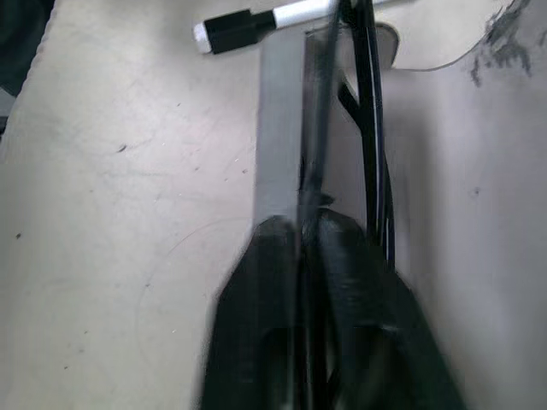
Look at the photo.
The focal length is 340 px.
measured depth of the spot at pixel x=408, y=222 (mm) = 137
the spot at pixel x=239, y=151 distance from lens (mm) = 155
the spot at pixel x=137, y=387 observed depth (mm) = 130
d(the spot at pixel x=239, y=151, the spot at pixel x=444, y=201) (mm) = 90
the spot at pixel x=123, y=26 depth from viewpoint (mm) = 187
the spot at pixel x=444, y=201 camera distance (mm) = 139
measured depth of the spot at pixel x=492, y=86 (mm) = 151
